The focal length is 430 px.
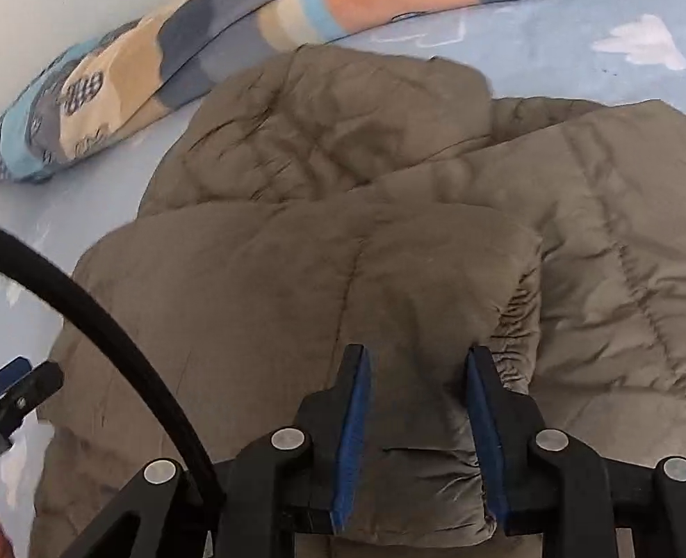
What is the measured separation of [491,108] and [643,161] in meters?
0.111

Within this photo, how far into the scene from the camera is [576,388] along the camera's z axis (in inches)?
5.10

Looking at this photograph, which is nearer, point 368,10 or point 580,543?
point 580,543

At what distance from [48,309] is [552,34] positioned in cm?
70.0

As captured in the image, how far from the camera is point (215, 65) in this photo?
0.519 m

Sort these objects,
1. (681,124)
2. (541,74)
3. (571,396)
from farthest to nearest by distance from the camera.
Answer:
(541,74) > (681,124) > (571,396)

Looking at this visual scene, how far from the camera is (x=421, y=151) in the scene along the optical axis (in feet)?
0.758

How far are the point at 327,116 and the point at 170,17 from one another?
465mm

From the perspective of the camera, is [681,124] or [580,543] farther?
[681,124]

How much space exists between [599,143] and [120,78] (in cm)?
68.8

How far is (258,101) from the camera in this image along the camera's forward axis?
31.4cm

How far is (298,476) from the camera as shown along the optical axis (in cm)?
7.5

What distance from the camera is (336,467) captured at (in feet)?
0.248

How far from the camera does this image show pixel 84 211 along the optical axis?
1.957 ft

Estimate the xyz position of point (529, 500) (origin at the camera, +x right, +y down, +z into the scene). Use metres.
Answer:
(0.031, 0.040, 0.063)

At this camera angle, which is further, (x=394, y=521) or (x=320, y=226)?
(x=320, y=226)

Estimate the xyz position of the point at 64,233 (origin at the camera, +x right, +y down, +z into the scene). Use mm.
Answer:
(-469, -63, 599)

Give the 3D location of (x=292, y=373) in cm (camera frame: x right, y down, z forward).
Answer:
(-1.8, 3.3, 14.6)

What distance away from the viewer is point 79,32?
0.955 m

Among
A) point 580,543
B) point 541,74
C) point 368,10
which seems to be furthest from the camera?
point 368,10

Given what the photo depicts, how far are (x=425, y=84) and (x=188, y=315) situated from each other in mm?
192

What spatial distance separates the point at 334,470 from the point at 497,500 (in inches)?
1.21

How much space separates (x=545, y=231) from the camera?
15.9 cm
